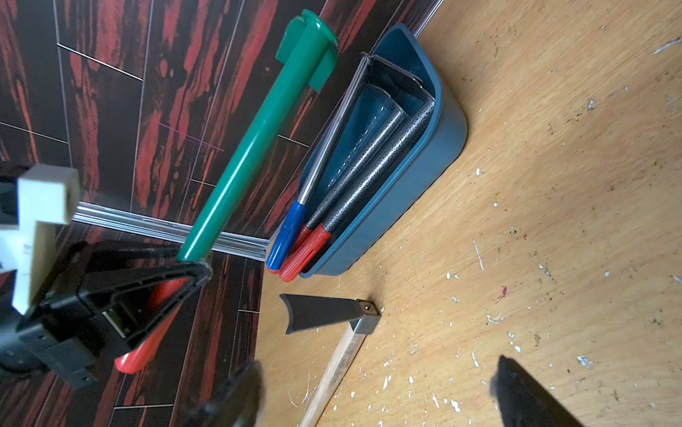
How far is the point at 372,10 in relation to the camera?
0.491 m

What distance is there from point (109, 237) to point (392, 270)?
0.859 m

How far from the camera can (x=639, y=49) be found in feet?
0.639

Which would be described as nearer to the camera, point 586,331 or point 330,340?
point 586,331

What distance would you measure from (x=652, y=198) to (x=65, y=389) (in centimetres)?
101.0

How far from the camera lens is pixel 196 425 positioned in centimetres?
7.3

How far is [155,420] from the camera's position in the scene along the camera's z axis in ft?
2.336

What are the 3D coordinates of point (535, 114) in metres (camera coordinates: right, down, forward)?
(0.190, -0.090, 0.258)

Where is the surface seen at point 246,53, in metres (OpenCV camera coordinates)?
(-0.168, -0.273, 0.541)

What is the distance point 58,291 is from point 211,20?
1.457ft

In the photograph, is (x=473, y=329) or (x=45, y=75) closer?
(x=473, y=329)

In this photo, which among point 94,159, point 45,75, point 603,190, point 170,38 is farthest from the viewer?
point 94,159

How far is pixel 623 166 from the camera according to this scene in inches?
7.35

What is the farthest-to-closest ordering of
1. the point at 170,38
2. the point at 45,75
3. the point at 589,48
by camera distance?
the point at 45,75 > the point at 170,38 > the point at 589,48

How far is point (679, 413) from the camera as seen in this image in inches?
5.41

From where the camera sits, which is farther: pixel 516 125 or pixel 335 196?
pixel 335 196

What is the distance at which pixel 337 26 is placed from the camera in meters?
0.508

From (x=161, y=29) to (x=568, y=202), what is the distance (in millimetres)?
624

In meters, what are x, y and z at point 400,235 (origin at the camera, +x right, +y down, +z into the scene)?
(0.086, 0.028, 0.390)

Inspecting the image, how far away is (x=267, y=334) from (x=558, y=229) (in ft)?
2.317

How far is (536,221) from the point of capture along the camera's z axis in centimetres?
23.2

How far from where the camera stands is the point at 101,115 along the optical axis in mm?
627

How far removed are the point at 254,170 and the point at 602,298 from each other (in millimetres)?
285
